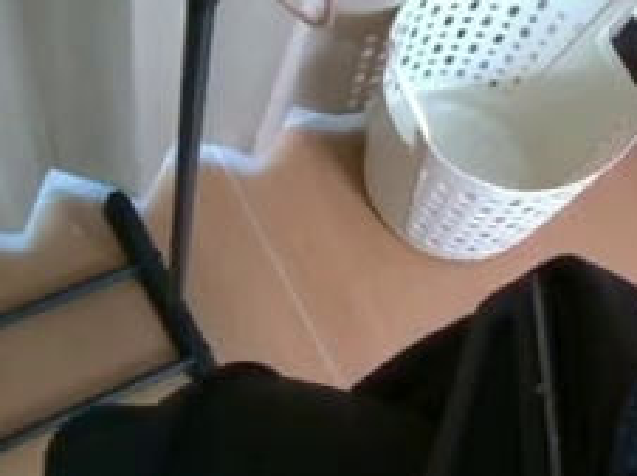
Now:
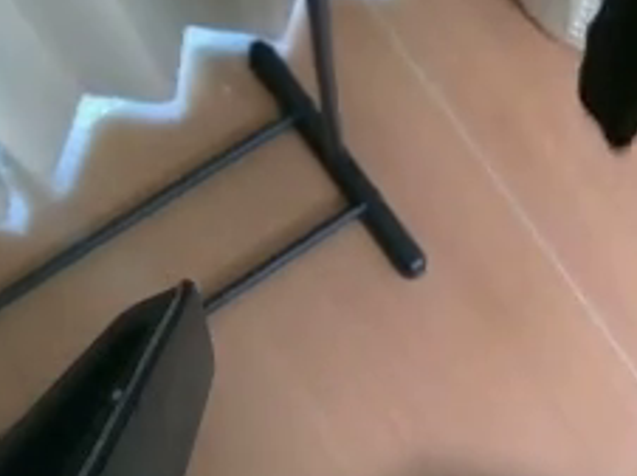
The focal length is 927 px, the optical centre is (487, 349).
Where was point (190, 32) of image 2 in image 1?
[51, 174]
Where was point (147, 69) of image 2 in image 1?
[3, 201]
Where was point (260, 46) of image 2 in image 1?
[118, 196]
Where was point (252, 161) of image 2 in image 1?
[88, 302]
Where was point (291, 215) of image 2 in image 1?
[119, 359]
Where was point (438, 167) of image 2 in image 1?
[271, 333]
